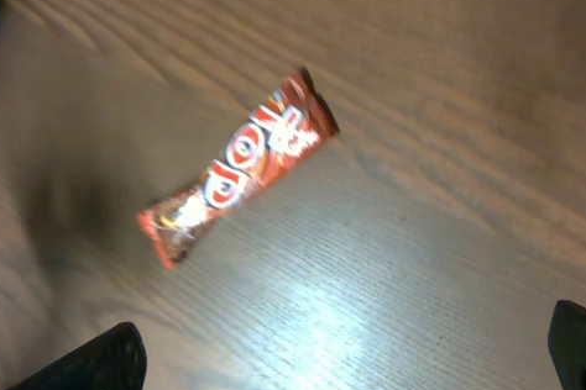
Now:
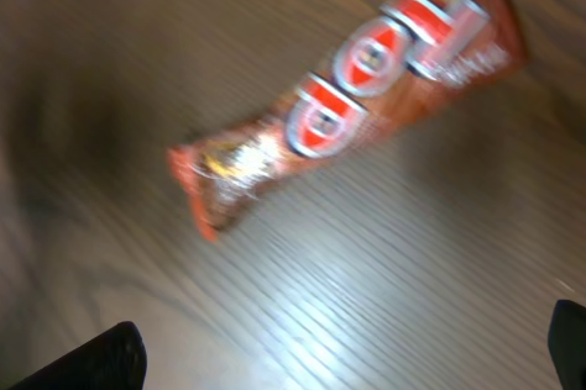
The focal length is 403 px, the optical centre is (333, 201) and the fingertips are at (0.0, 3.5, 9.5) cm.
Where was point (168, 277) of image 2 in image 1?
[147, 299]
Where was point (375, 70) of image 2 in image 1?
[248, 153]
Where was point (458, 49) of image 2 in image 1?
[291, 135]
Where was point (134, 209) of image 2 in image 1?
[120, 257]
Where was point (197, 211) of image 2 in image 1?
[160, 251]
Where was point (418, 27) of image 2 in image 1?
[267, 126]
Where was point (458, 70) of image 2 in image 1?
[293, 146]
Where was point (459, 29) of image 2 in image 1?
[289, 124]
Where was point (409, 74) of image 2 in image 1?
[268, 151]
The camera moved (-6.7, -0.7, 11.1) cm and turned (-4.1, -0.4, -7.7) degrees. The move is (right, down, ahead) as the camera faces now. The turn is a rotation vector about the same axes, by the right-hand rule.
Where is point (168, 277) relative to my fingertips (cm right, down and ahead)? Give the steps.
In image 1: (147, 299)
Lens distortion: small
With the camera's turn undone = (147, 299) rotated by (4.1, 0.4, 7.7) degrees = (143, 244)
Disparity in y = 244 - 277 = -33 px
Pixels from centre = 244 - 201 = 43 px
Depth = (focal length · move down - pixels from centre · move ahead) / disparity = (403 · (-0.7) - 43 · 11.1) / (-33) = (-282.1 - 477.3) / (-33) = -759.4 / (-33) = 23.0 cm
Right of the camera = (x - centre x) · depth / focal length = (168 - 333) · 23.0 / 403 = -9.4 cm
Down from the camera = (y - centre y) · depth / focal length = (277 - 201) · 23.0 / 403 = 4.3 cm
From the fingertips = (right, down, depth) - fingertips = (-9.4, 4.3, 23.0) - (0.0, 3.5, 9.5) = (-9.4, 0.8, 13.5) cm
Would closing now pinch that exact spot? no
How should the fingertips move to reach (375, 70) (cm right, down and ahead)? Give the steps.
In image 1: (248, 153)
Lens distortion: small
With the camera's turn undone = (248, 153) rotated by (4.1, 0.4, 7.7) degrees = (259, 113)
Disparity in x = 259 - 375 = -116 px
Pixels from centre = 259 - 333 = -74 px
Depth = (focal length · move right - pixels from centre · move ahead) / disparity = (403 · (-6.7) - (-74) · 11.1) / (-116) = (-2700.1 - (-821.4)) / (-116) = -1878.7 / (-116) = 16.2 cm
Right of the camera = (x - centre x) · depth / focal length = (375 - 333) · 16.2 / 403 = 1.7 cm
Down from the camera = (y - centre y) · depth / focal length = (70 - 201) · 16.2 / 403 = -5.3 cm
From the fingertips = (right, down, depth) - fingertips = (1.7, -5.3, 16.2) - (0.0, 3.5, 9.5) = (1.7, -8.8, 6.7) cm
Would closing now pinch that exact spot? no
